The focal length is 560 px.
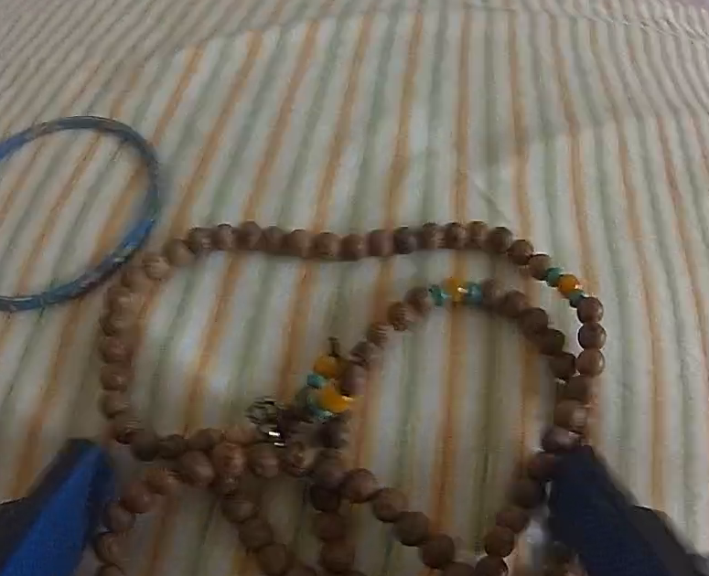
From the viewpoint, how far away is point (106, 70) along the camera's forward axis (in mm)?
178

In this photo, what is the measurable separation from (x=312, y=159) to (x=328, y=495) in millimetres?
93

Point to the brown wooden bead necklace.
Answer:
[347,370]

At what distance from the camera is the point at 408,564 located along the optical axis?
102mm

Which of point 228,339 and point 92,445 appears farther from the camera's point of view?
point 228,339

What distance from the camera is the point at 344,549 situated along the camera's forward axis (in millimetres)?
101

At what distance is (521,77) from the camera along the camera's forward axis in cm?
18.8

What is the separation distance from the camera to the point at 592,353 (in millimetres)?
124

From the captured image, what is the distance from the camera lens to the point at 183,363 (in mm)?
122

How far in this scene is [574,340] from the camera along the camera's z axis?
0.132 metres

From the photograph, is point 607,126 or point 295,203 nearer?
point 295,203

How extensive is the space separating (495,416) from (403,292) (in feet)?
0.122

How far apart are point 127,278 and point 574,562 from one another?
4.76 inches

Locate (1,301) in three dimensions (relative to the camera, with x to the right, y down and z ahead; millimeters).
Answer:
(-91, 4, 125)

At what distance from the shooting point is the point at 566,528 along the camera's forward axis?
10.0 centimetres

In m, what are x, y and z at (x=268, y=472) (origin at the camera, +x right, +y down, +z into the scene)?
(-0.016, 0.036, 0.104)
